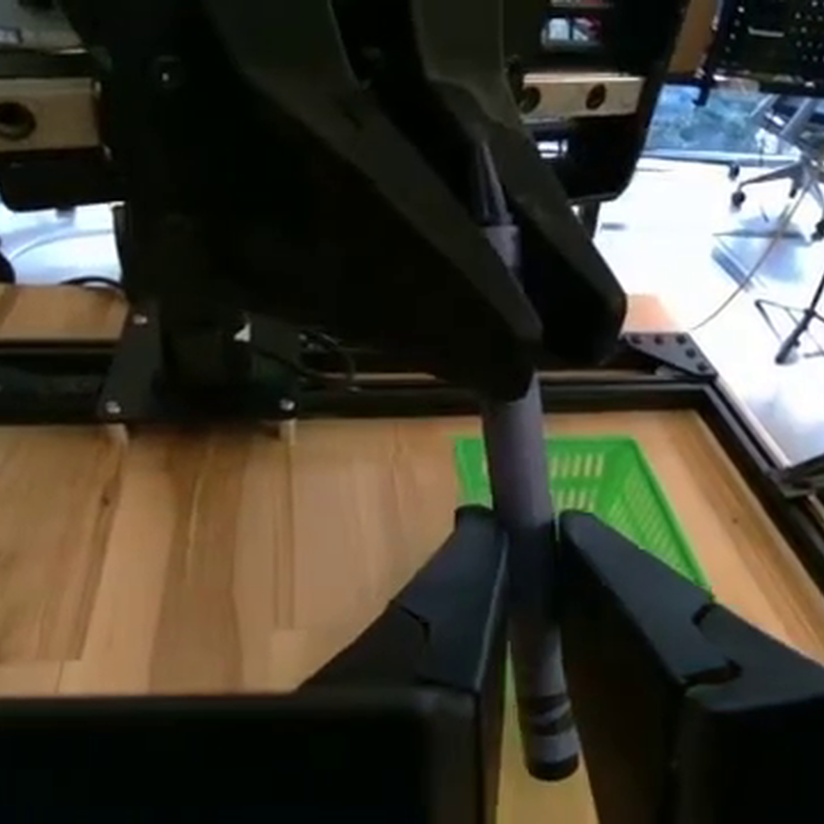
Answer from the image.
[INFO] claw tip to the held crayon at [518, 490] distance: 1 centimetre
